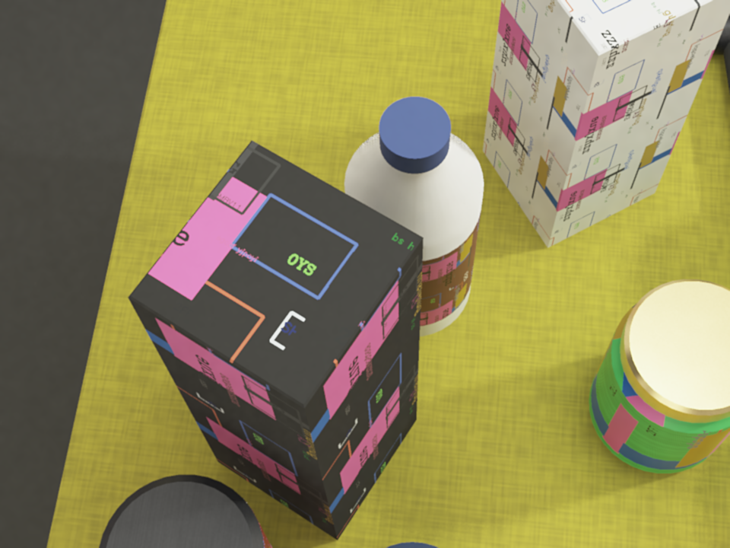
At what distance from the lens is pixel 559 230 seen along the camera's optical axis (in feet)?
2.050

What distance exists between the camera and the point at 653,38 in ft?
1.594

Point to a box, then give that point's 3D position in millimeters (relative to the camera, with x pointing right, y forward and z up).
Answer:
(291, 333), at (-25, 392, -20)

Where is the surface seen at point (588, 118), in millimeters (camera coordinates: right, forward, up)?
(100, 521, 69)

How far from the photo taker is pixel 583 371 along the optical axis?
0.611 meters

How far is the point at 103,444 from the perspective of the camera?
602 millimetres

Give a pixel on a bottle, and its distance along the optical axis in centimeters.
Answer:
(425, 198), 50.5 centimeters

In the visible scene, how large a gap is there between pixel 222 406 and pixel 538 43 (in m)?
0.214

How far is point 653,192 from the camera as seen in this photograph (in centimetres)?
65.0

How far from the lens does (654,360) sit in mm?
511

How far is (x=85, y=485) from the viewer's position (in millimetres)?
594

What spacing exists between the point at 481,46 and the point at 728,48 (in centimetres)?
14.1

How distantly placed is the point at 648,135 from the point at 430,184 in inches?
5.35

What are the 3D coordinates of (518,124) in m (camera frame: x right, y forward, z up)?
(0.078, 0.594, 0.076)

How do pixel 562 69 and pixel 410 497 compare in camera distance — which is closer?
pixel 562 69

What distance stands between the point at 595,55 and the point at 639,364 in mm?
135

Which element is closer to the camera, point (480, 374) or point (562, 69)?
point (562, 69)

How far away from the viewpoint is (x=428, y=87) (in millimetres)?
685

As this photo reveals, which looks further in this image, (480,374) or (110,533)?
(480,374)
